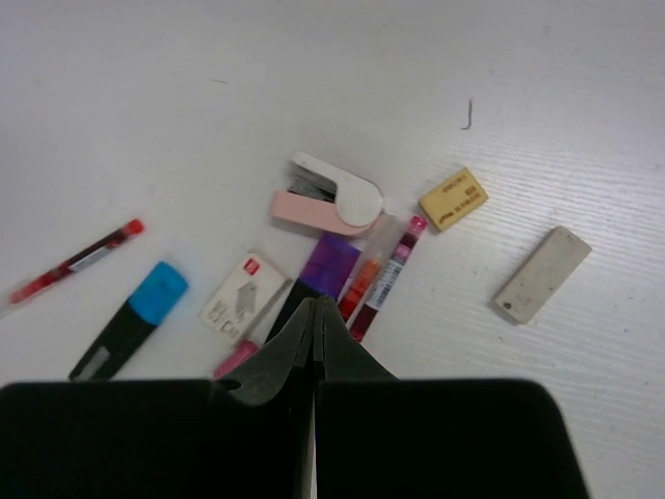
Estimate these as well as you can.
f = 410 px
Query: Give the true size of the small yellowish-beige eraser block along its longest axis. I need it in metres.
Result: 0.033
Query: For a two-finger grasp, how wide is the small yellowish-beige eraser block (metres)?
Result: 0.021
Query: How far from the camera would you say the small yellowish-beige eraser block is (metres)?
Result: 0.228
